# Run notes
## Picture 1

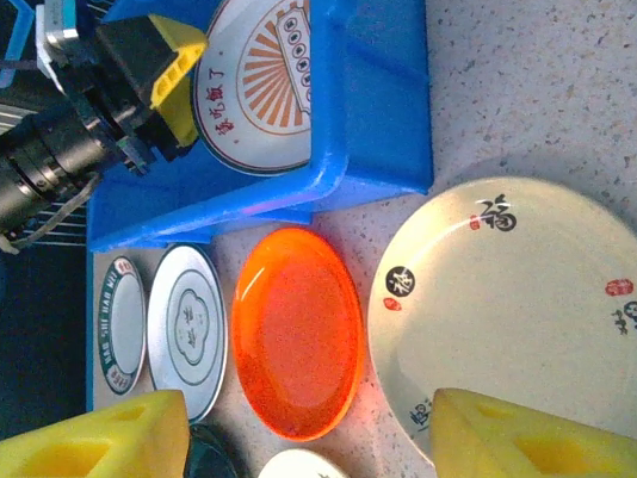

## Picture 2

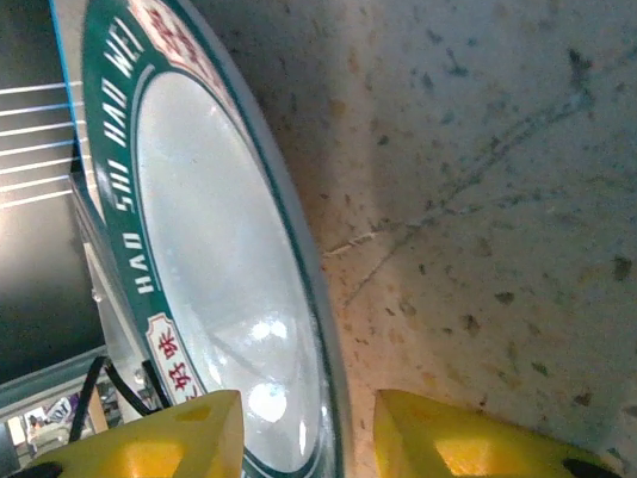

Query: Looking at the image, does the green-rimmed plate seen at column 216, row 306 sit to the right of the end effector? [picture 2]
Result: No.
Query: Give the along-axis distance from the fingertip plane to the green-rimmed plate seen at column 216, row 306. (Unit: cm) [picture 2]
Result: ~7.1 cm.
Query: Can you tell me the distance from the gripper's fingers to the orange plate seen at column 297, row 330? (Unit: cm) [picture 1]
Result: ~26.1 cm.
